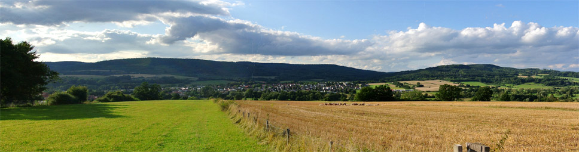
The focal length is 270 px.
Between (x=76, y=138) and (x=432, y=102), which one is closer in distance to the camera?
(x=76, y=138)

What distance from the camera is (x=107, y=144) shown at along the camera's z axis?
12.4 m

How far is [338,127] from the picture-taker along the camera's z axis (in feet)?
54.8

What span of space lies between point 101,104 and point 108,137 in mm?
51931

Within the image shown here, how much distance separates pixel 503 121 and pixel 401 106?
24968mm

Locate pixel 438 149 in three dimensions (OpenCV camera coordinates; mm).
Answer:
(5357, 2673, 9727)

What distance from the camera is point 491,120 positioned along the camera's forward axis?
20859 mm

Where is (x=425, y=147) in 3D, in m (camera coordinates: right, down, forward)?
(5.18, 2.73, 10.27)

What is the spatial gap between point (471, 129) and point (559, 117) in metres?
13.0

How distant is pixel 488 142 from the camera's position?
1158 centimetres

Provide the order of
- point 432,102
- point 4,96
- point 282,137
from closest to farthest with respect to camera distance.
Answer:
point 282,137
point 4,96
point 432,102

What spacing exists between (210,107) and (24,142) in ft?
106

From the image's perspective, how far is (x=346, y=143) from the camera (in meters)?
10.4

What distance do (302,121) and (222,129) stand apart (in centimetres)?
575

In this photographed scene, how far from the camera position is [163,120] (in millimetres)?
23922

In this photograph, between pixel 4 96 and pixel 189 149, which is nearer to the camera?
pixel 189 149

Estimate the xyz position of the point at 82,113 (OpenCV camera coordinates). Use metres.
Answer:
(-23.20, 4.23, 30.30)

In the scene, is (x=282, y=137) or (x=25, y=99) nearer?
(x=282, y=137)

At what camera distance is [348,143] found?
34.5ft

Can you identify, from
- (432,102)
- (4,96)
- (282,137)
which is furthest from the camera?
(432,102)

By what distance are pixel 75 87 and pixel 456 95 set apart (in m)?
97.4

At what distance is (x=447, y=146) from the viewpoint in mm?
10305

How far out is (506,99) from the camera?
7525 cm
